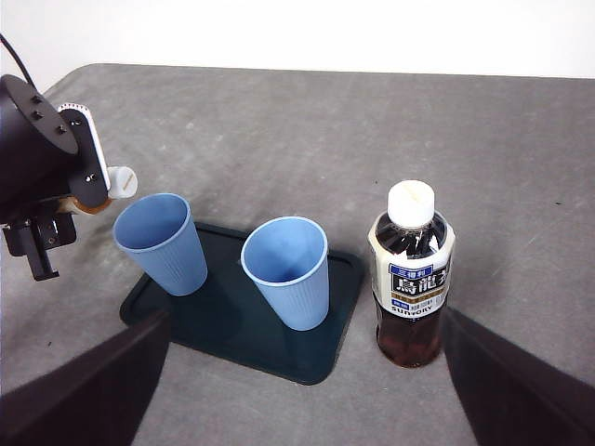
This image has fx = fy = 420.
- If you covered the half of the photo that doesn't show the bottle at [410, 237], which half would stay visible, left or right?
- right
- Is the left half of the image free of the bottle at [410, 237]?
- yes
